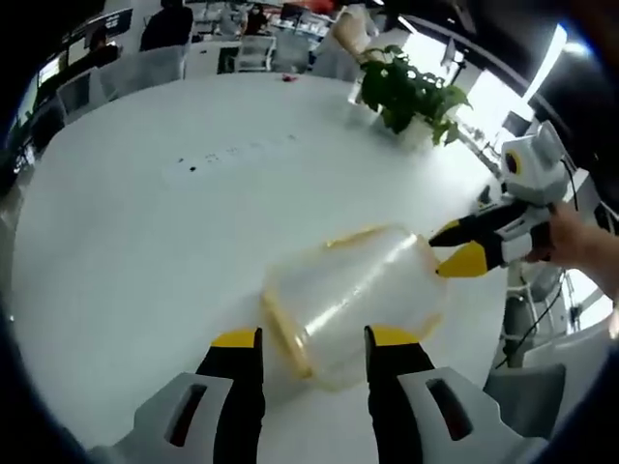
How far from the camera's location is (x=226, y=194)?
251 millimetres

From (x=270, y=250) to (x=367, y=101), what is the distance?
0.565 m

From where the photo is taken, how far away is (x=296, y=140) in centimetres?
37.9

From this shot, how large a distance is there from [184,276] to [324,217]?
19.1cm

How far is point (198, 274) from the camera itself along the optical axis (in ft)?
0.602

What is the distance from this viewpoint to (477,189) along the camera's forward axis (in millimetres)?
651

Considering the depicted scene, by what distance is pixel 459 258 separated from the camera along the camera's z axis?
0.481 ft

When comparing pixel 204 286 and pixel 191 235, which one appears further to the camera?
pixel 191 235

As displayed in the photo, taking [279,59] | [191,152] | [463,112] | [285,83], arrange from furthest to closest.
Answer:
[463,112] → [279,59] → [285,83] → [191,152]

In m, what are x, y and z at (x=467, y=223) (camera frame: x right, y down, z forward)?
(0.176, -0.010, 0.189)

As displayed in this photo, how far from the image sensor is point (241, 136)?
0.336m

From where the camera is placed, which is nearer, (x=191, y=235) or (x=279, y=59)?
(x=191, y=235)

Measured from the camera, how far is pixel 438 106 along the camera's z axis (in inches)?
16.08

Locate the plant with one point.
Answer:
[411,92]

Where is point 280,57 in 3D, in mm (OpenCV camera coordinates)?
(-344, -1728, 1456)

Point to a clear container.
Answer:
(353,300)

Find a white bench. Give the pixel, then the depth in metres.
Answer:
(145, 223), 0.188 metres

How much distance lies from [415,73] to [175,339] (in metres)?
0.692

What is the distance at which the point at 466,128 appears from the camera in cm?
311.9

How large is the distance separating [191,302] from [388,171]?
0.431 m
